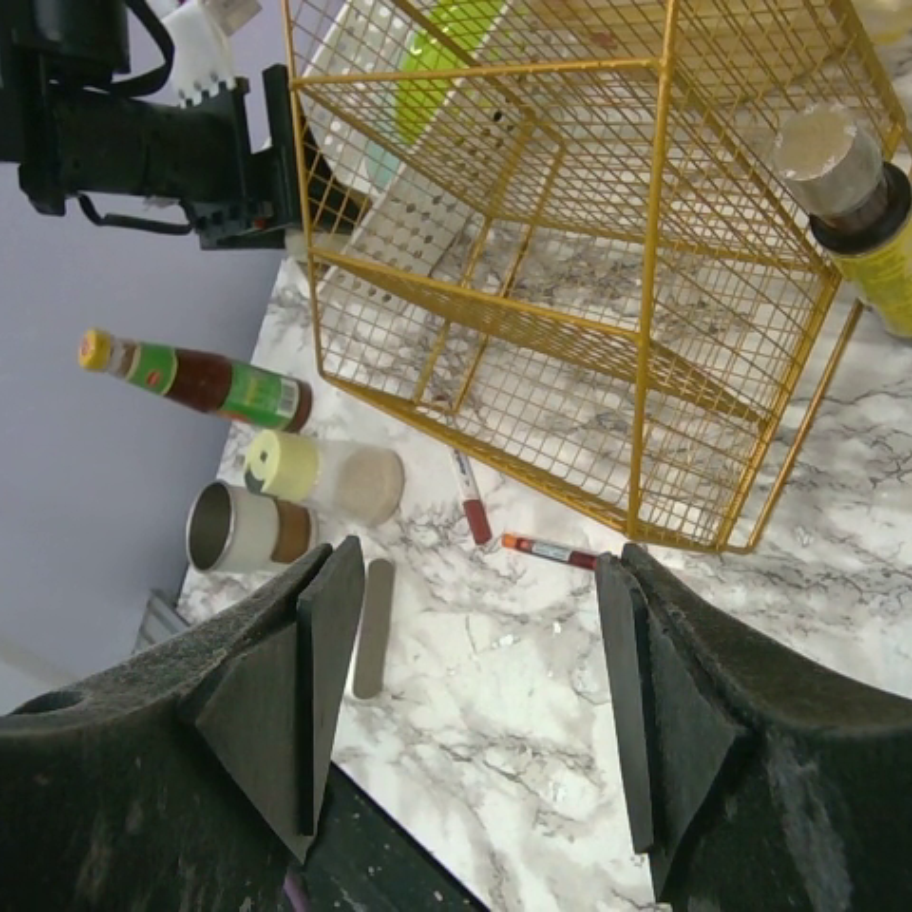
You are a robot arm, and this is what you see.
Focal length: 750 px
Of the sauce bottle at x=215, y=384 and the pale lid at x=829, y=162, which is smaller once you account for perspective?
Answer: the pale lid
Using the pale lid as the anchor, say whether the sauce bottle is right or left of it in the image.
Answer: left
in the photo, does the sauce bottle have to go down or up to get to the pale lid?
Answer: up
